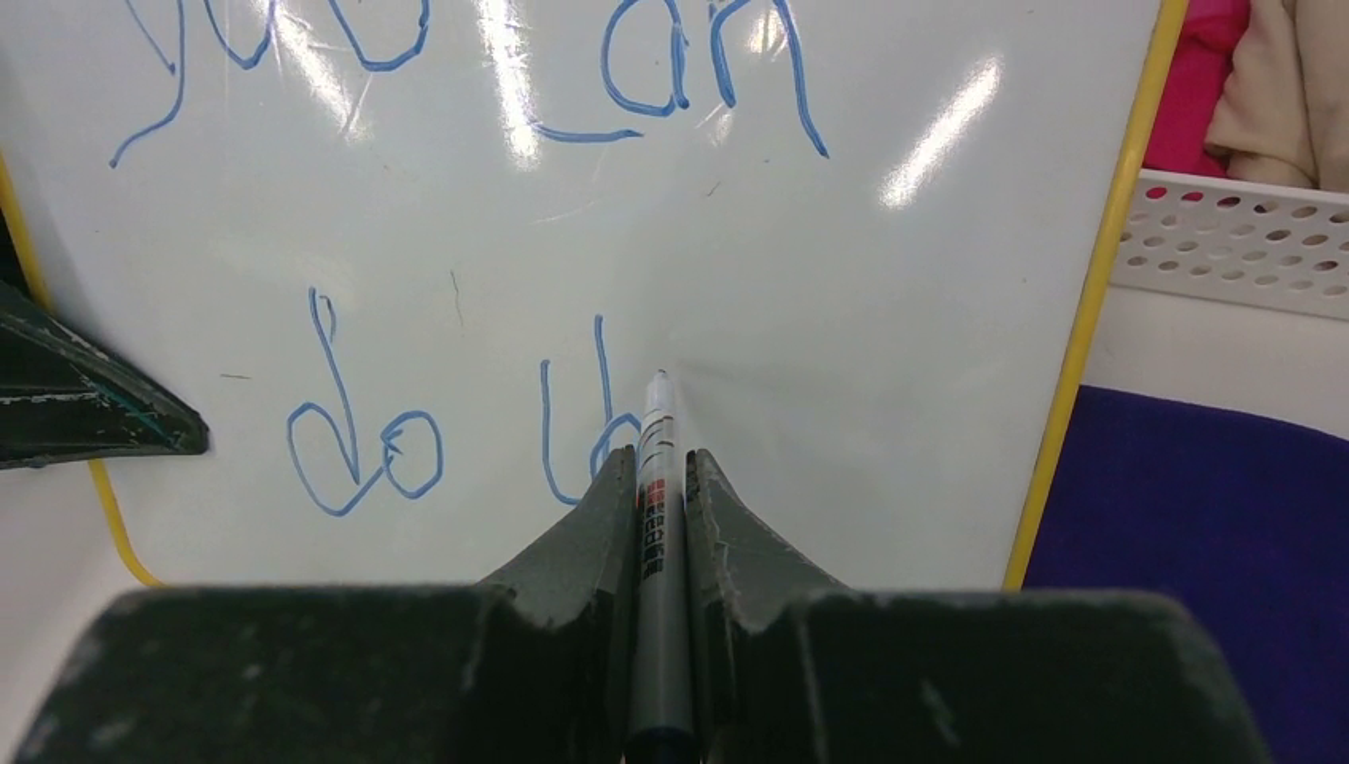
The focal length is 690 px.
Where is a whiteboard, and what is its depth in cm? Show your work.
Location: (404, 215)
Edges: (53, 293), (1082, 293)
Size in the image = 1082 - 53 = 1029 px
Real size ≈ 34.7 cm
Distance = focal length · real size / size in the image = 690 · 34.7 / 1029 = 23.3 cm
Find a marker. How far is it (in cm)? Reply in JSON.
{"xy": [662, 712], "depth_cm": 7.6}
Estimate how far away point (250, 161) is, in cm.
21.8
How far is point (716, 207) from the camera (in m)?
0.206
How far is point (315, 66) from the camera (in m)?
0.204
